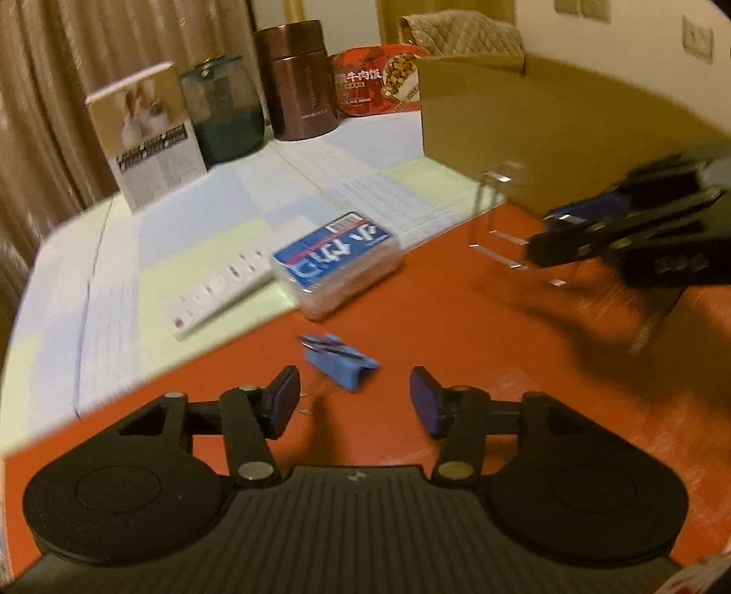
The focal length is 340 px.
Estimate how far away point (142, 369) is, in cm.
21.5
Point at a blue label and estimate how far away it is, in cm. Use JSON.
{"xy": [343, 240], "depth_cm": 24.2}
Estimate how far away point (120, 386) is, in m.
0.205
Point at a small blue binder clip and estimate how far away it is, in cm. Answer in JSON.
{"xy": [328, 353], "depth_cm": 19.6}
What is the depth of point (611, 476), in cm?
4.7
